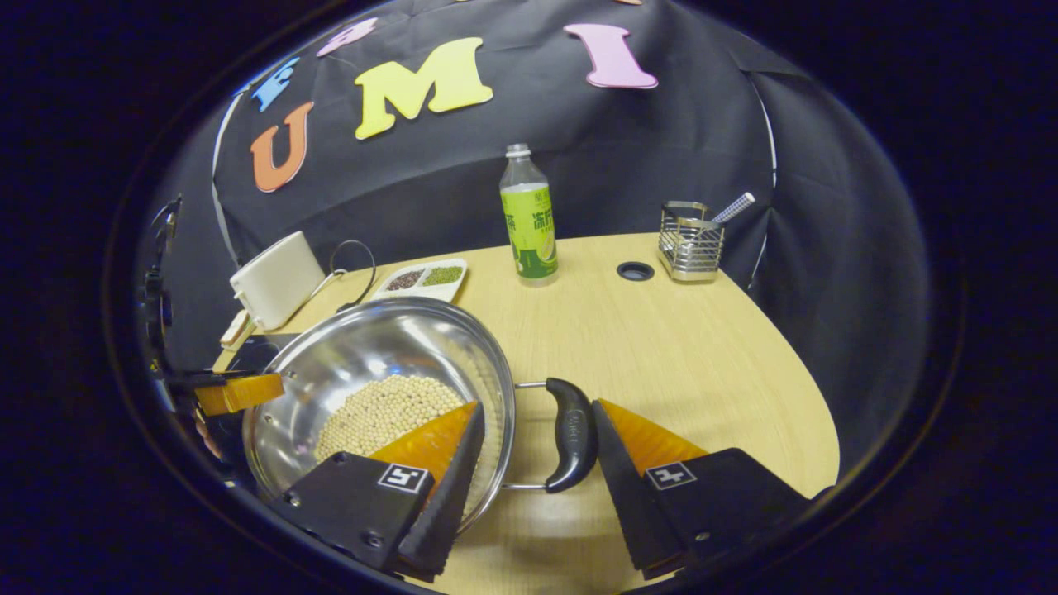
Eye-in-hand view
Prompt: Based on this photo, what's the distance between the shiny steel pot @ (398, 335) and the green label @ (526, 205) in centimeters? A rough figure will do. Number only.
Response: 22

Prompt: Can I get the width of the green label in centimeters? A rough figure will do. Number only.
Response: 6

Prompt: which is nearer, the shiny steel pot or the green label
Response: shiny steel pot

